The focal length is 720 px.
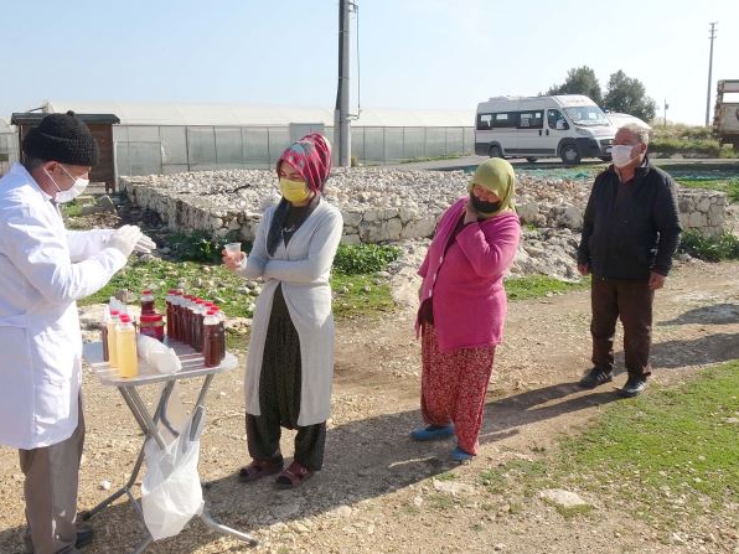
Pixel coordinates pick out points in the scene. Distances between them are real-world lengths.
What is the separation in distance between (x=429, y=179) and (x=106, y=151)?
7664 millimetres

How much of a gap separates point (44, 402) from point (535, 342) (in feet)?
14.1

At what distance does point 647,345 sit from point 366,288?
320 centimetres

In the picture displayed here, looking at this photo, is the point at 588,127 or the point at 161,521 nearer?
the point at 161,521

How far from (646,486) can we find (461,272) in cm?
139

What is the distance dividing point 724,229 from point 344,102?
980 cm

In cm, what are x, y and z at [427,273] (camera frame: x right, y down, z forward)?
(31, -2, 388)

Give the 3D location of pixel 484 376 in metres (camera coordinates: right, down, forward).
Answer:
(0.59, 0.51, 3.73)

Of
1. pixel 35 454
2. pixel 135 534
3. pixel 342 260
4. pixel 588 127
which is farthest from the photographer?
pixel 588 127

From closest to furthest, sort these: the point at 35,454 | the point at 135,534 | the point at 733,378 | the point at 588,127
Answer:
1. the point at 35,454
2. the point at 135,534
3. the point at 733,378
4. the point at 588,127

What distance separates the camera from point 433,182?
13.7 m

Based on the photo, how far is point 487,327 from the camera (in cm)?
368

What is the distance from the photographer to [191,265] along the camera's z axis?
7901mm

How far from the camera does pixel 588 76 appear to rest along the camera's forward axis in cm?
4590

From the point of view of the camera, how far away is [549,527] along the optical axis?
3231 millimetres

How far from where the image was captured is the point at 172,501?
8.99 feet

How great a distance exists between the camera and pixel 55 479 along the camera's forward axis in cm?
271

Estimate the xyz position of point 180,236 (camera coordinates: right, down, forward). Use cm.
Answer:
(-240, -52, 914)

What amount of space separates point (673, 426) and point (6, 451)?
3763 mm

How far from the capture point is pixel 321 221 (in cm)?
324

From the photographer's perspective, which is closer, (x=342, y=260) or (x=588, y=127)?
(x=342, y=260)

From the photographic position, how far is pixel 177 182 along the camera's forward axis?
44.6 feet

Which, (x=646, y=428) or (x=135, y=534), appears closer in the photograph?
(x=135, y=534)
